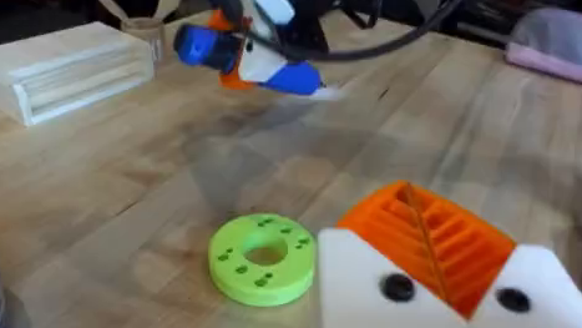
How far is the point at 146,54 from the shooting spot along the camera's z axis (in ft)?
2.078

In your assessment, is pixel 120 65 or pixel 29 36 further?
pixel 29 36

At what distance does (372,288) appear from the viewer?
112mm

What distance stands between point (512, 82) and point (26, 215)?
72.8 centimetres

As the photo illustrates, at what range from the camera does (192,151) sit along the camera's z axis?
0.513 m

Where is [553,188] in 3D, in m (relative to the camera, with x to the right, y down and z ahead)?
(0.300, 0.029, 0.515)

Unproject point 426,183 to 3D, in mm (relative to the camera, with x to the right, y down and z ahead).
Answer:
(150, 22, 500)

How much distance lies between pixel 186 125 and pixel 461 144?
347 mm

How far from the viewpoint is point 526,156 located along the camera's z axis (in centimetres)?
56.8

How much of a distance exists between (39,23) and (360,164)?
321.4 centimetres

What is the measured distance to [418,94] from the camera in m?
0.692

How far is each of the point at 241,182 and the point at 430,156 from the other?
234 millimetres

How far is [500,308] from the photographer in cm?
10.6

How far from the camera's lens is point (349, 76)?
72.1cm

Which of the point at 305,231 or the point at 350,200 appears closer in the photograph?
the point at 305,231

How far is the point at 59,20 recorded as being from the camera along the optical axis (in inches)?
123.21

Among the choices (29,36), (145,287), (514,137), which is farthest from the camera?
(29,36)

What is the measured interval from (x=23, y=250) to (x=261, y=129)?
0.288 metres

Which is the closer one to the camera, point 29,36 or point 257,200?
point 257,200

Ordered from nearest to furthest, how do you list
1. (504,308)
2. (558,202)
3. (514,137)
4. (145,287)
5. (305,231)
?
(504,308) < (145,287) < (305,231) < (558,202) < (514,137)

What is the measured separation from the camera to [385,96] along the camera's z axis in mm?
673

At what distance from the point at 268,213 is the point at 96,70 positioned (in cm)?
33.6

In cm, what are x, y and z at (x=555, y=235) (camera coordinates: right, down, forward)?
(26.4, 7.1, 44.8)
